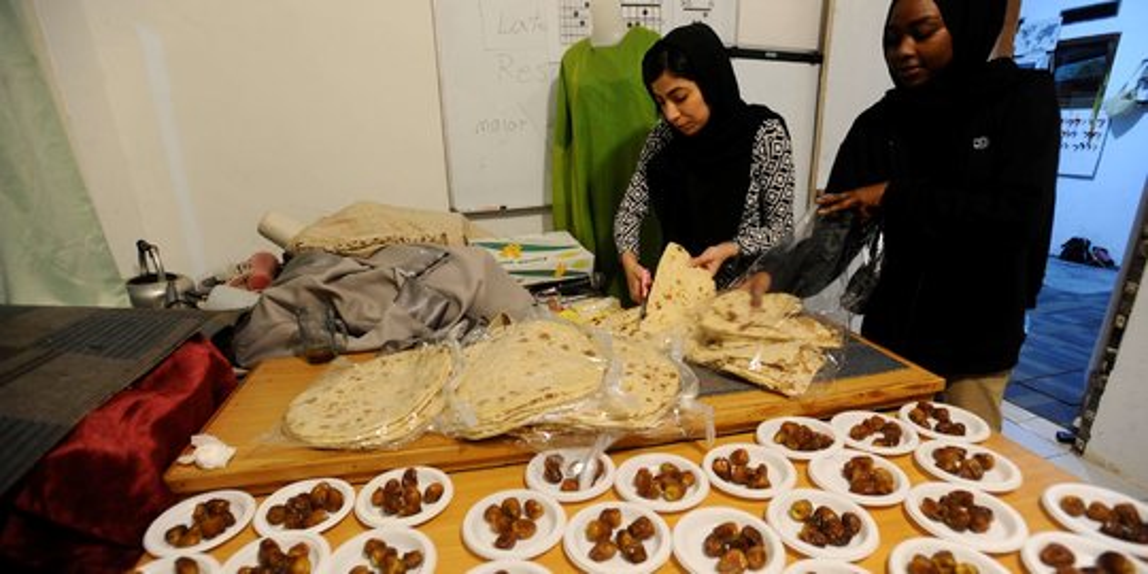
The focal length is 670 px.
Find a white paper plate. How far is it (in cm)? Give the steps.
Position in the image: (983, 541)
Endpoints: (906, 498), (1027, 536)
Span in pixels = sqrt((1027 - 906)**2 + (536 - 498)**2) = 127 px
True span ~ 16.2 cm
Depth = focal length * true span / span in pixels = 670 * 16.2 / 127 = 85.5 cm
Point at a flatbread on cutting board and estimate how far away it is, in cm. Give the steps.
Position in the image: (370, 400)
Endpoints: (285, 430), (451, 366)
Span in pixels = sqrt((451 - 285)**2 + (430 - 366)**2) = 178 px
True span ~ 28.9 cm
Depth = focal length * true span / span in pixels = 670 * 28.9 / 178 = 108.8 cm
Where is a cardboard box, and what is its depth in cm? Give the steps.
Position in the image: (541, 258)
Endpoints: (470, 243), (592, 264)
Span in pixels = sqrt((592 - 470)**2 + (264 - 243)**2) = 124 px
True span ~ 33.6 cm
Depth = focal length * true span / span in pixels = 670 * 33.6 / 124 = 181.5 cm
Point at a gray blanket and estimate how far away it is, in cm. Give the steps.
Position in the image: (383, 298)
Endpoints: (241, 324), (519, 285)
Span in pixels = sqrt((519 - 241)**2 + (324 - 285)**2) = 281 px
True span ~ 60.2 cm
Depth = focal length * true span / span in pixels = 670 * 60.2 / 281 = 143.5 cm
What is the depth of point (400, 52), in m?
1.98
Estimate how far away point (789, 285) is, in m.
1.36
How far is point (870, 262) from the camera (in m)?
1.39
